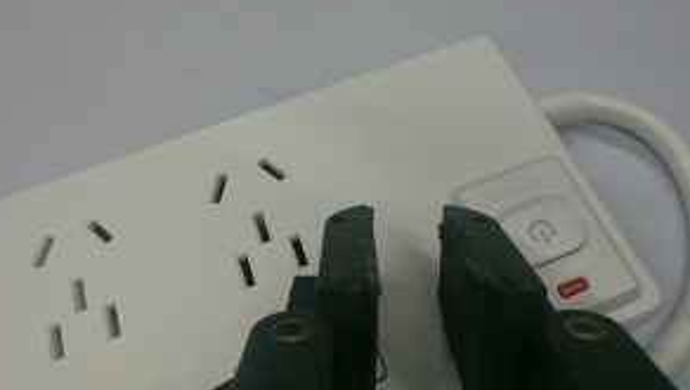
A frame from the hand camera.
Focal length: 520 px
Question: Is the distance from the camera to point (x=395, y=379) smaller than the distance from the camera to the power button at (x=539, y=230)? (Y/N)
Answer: Y.

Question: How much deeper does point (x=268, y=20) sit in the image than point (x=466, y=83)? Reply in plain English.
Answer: Approximately 5.2 cm.

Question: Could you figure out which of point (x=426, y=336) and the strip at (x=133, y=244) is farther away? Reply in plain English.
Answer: The strip at (x=133, y=244) sits farther back.

